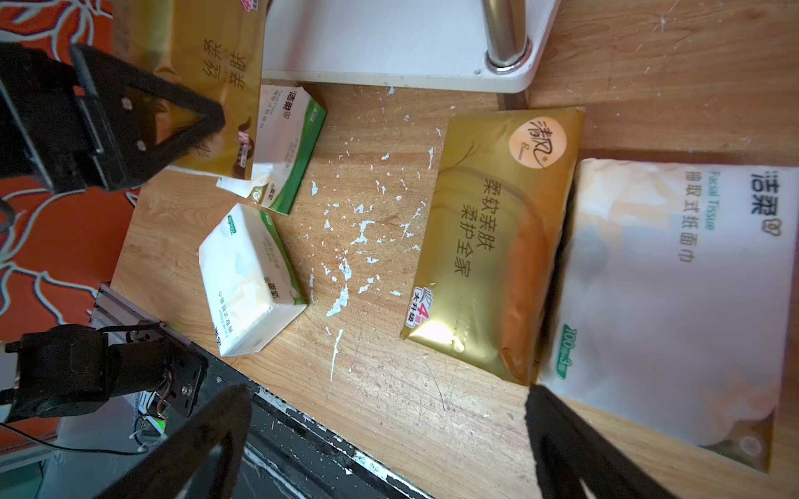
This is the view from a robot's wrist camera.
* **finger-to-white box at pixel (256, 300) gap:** 23.0 centimetres
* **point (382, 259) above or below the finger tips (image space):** above
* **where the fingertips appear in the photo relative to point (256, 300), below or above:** below
